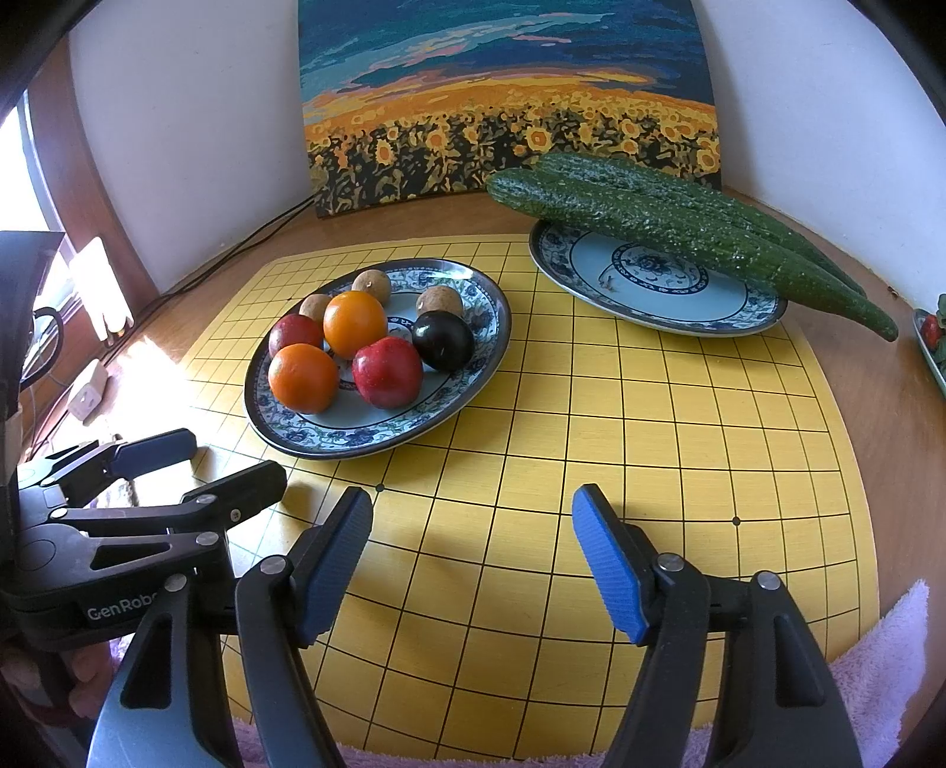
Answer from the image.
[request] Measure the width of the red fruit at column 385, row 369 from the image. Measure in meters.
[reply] about 0.029m
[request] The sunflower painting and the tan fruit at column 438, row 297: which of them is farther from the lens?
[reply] the sunflower painting
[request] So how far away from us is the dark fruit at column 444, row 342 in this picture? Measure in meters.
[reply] about 0.154m
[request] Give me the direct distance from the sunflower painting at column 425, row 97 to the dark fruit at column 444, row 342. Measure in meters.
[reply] about 0.340m
